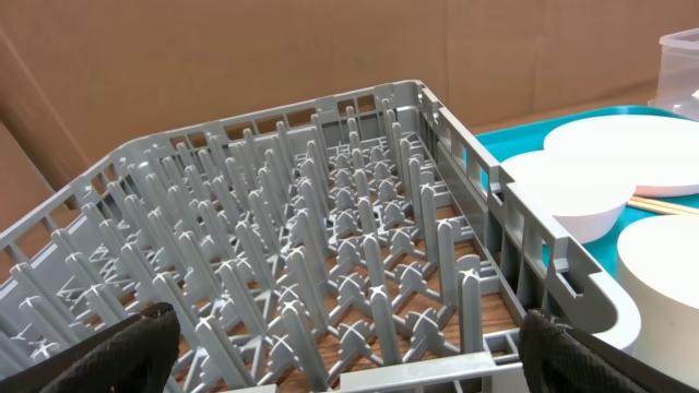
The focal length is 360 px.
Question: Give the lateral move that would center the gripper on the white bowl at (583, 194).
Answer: 22.8 cm to the right

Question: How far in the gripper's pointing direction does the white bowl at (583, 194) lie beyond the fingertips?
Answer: Roughly 24.0 cm

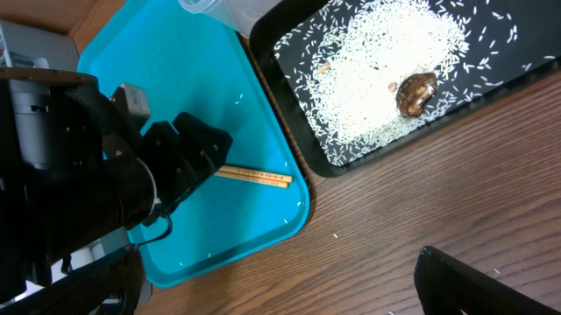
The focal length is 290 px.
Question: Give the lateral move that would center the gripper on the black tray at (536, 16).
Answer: 21.2 cm to the right

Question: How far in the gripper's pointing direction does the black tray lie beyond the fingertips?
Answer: Roughly 19.0 cm

